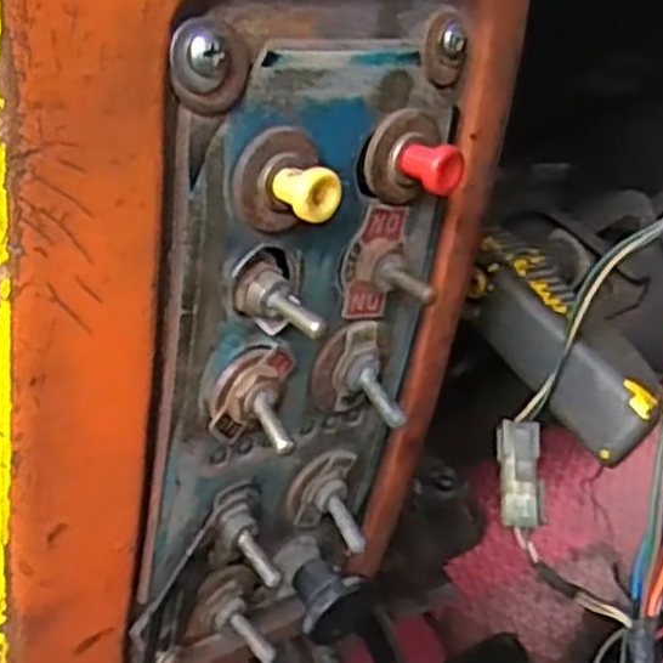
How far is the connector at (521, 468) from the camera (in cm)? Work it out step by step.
Edges: (518, 422), (520, 528)
Real size ≈ 3.5 cm
Size in pixels = √((520 - 518)² + (528 - 422)²) = 106 px
Focal length ≈ 910 px
Depth = focal length · real size / size in pixels = 910 · 3.5 / 106 = 30.0 cm
